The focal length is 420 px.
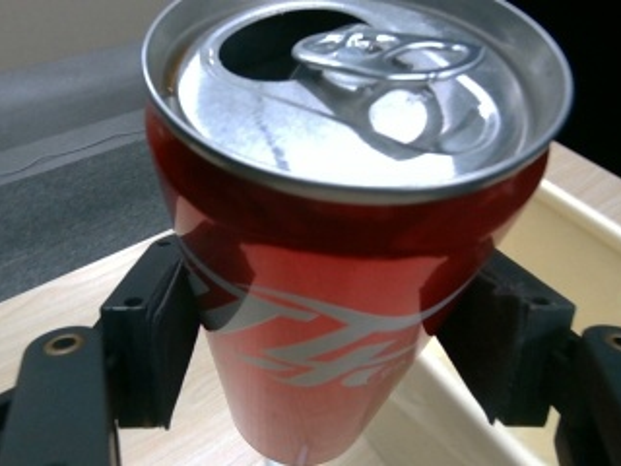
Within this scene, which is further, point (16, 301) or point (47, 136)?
point (47, 136)

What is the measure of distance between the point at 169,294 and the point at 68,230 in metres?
1.38

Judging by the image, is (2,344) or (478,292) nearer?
(478,292)

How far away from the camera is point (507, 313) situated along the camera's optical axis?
0.245 feet

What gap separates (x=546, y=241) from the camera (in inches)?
11.32

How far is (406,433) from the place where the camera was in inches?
9.56

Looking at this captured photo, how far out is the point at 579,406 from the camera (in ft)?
0.22

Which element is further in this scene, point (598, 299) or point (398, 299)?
point (598, 299)

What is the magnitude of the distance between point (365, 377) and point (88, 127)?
71.26 inches

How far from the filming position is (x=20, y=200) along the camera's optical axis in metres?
1.31

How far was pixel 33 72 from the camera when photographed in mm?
1848

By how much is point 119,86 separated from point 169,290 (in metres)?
2.02

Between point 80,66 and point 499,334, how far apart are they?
2281 millimetres

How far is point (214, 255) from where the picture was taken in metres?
0.06

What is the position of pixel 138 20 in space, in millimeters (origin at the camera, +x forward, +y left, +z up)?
(1342, 565, 698)

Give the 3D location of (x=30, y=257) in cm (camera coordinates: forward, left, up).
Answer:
(117.0, 81.8, -7.1)

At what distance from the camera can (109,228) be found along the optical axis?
4.140 ft

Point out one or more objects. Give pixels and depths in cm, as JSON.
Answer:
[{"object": "can", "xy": [338, 263], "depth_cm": 5.5}]
